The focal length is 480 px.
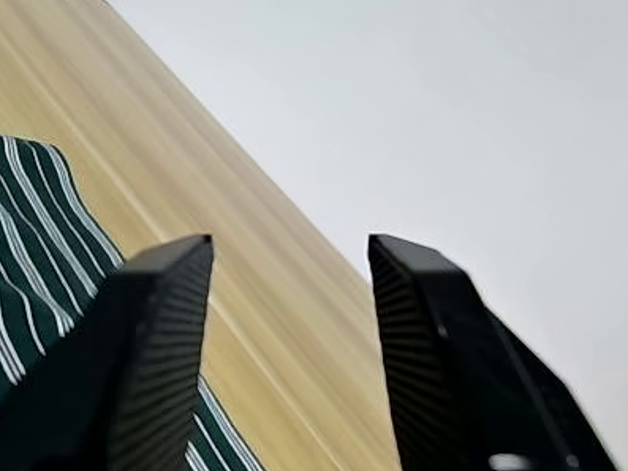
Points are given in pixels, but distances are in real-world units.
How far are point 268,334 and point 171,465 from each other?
32.2 cm

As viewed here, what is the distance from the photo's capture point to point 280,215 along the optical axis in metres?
0.64

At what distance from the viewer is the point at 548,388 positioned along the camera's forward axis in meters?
0.07

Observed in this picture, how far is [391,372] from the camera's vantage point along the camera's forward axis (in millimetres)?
85

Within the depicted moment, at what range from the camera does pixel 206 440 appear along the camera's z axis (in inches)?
10.08

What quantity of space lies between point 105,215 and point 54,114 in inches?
4.22

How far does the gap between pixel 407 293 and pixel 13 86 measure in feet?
1.22

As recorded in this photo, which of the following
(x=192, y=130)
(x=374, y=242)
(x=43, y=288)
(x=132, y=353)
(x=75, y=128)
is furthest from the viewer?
(x=192, y=130)

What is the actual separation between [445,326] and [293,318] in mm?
387

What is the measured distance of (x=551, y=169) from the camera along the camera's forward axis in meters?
0.62

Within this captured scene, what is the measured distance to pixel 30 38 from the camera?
0.41 metres

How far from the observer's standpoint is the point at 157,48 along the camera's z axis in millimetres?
692

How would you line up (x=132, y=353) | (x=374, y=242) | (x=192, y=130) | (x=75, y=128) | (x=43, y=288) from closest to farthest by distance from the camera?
1. (x=132, y=353)
2. (x=374, y=242)
3. (x=43, y=288)
4. (x=75, y=128)
5. (x=192, y=130)

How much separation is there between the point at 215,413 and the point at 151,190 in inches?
8.04

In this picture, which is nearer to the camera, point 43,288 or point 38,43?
point 43,288

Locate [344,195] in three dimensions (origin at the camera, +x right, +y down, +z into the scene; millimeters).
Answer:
(41, -57, 683)

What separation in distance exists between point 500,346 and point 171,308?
0.05 m

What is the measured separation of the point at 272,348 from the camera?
0.38m

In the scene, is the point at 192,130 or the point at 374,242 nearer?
the point at 374,242

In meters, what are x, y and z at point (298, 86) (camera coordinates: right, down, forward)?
(-0.023, -0.212, 0.676)

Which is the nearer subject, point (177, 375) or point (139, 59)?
point (177, 375)

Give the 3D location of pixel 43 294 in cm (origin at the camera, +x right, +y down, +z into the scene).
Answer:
(-13.0, 2.9, 21.8)

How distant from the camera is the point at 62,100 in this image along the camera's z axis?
37.7cm
